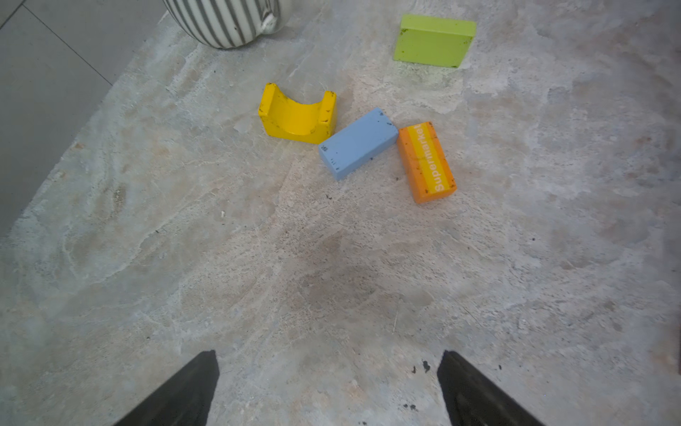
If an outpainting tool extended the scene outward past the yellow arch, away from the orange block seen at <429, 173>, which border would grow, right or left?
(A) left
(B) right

A

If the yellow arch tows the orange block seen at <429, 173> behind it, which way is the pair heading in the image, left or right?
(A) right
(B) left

B

